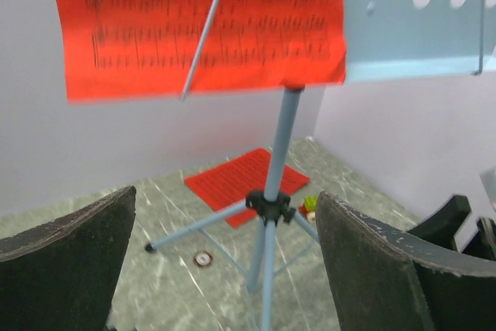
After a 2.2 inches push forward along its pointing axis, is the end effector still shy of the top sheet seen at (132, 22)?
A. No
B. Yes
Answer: B.
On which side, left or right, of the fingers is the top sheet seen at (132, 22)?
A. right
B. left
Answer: B.
